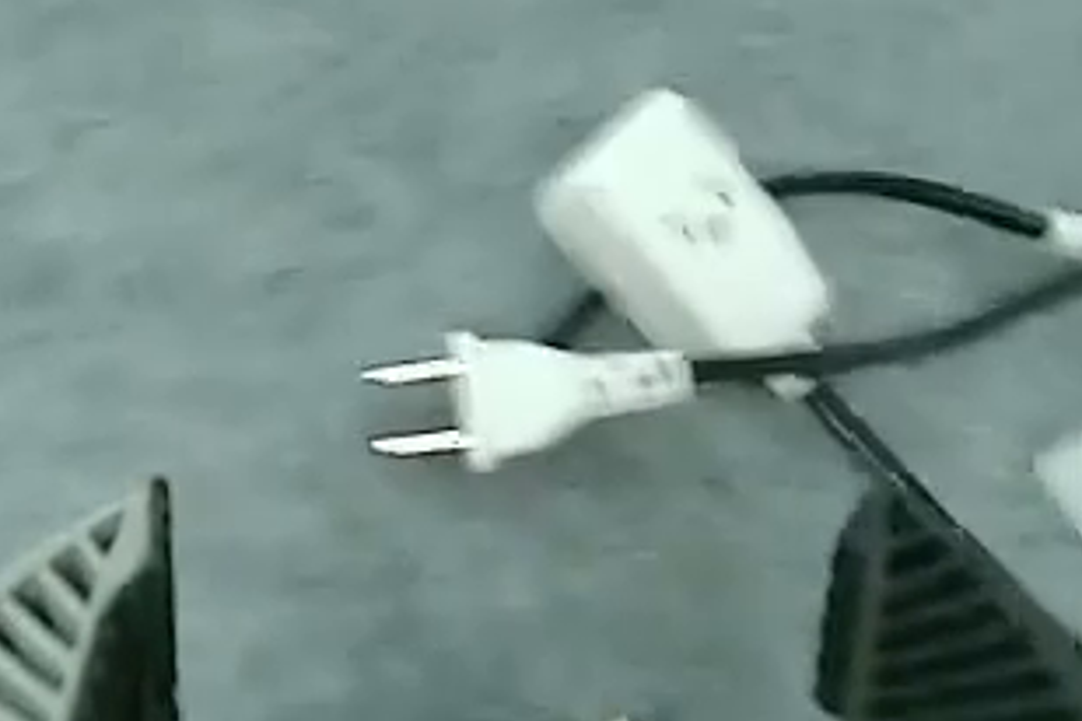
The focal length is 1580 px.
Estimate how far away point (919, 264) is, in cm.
31.6
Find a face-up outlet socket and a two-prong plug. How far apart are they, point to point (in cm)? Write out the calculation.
Face-up outlet socket: pixel (653, 211), depth ≈ 28.0 cm
Two-prong plug: pixel (523, 397), depth ≈ 26.6 cm
Gap in the image plane ≈ 4.0 cm
Depth gap = 28.0 - 26.6 = 1.4 cm
Total distance = √(gap in the image plane² + depth gap²) = √(4.0² + 1.4²) = 4.2 cm
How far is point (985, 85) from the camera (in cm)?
34.5
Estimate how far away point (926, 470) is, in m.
0.289
